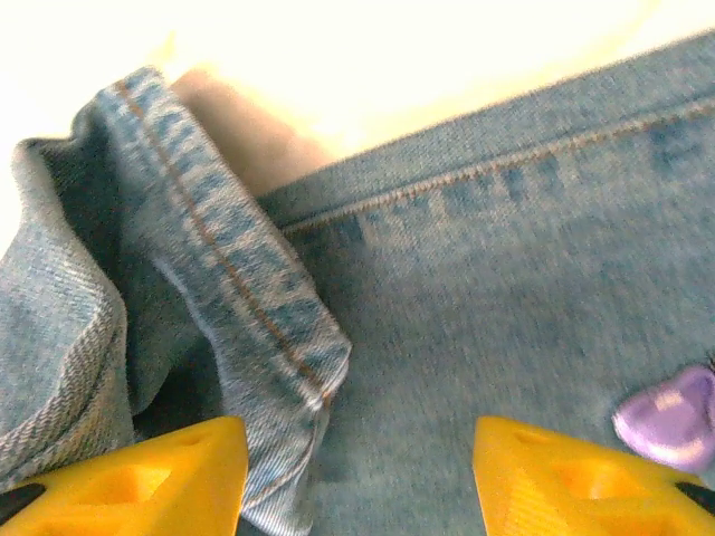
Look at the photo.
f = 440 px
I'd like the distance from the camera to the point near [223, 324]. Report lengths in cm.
Close to 12.4 centimeters.

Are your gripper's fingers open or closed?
Open

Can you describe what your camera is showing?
Two yellow gripper fingers are over a piece of blue denim with stitched edges, part of it folded up on the left, with a small shiny purple object at the right and a bright pale surface behind.

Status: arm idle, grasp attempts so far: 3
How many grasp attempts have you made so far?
I have made 3 grasp attempts so far.

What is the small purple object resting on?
The blue denim fabric

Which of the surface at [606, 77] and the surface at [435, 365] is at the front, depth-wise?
Should be the surface at [606, 77].

